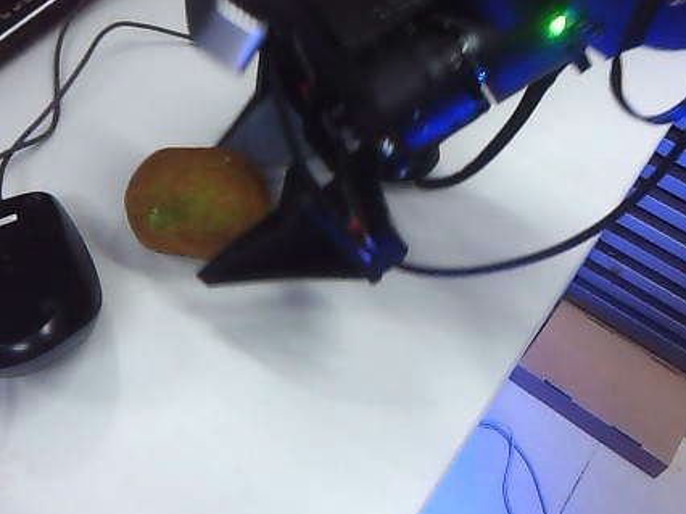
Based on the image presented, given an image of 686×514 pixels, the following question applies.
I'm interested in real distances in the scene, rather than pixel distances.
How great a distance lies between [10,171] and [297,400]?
202mm

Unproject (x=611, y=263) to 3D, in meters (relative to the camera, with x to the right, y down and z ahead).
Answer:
(0.442, 0.011, 1.204)

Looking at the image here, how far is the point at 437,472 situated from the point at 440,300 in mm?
92

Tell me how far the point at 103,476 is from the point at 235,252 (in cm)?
10.8

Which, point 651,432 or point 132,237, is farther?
point 651,432

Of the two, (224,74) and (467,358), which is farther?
(224,74)

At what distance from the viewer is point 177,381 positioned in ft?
1.095

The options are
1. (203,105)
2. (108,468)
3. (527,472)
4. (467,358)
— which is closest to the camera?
(108,468)

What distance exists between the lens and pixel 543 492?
3.646 ft

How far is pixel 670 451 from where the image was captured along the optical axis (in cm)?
113.7

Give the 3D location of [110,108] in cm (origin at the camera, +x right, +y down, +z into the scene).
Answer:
(-13.7, -8.7, 43.3)

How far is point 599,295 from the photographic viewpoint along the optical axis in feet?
4.145

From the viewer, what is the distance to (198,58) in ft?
1.543

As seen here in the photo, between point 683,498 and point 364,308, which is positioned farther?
point 683,498

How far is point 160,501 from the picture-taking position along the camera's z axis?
30.0cm

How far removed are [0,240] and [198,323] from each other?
0.095 meters

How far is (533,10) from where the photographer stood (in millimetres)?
275

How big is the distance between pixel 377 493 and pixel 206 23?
0.666 feet

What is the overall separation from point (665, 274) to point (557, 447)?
321 millimetres

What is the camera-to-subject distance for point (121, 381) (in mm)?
330

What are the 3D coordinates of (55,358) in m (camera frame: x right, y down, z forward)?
(-0.119, 0.042, 0.306)

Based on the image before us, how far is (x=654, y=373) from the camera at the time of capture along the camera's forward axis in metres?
1.223

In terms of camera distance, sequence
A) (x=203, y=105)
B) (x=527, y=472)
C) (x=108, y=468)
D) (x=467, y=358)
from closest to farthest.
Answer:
1. (x=108, y=468)
2. (x=467, y=358)
3. (x=203, y=105)
4. (x=527, y=472)
